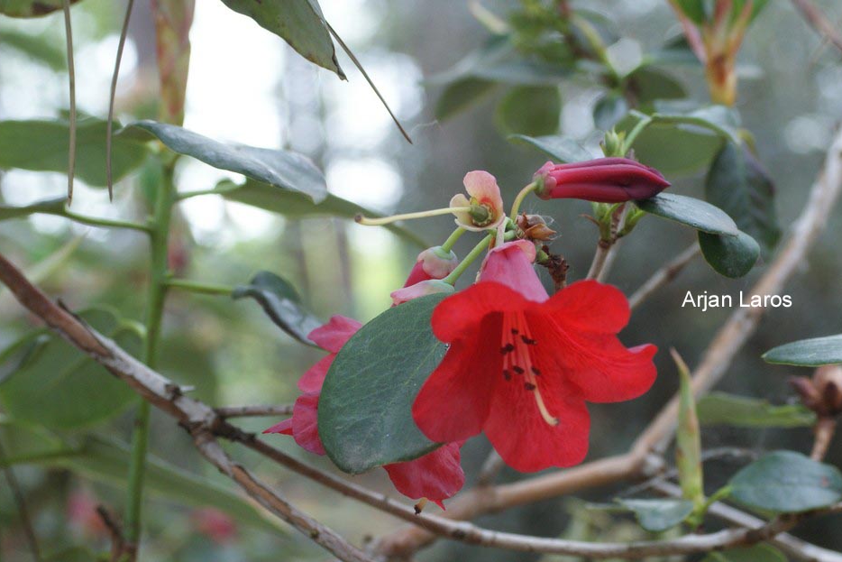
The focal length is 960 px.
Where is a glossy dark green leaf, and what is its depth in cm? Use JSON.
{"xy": [308, 206], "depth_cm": 24.8}
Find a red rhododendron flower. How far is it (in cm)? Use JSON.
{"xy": [529, 363], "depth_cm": 19.3}
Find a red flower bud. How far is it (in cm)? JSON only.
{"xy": [599, 180], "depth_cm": 17.9}
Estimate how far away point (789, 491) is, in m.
0.237
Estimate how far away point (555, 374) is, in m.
0.197
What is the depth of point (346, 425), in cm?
17.0
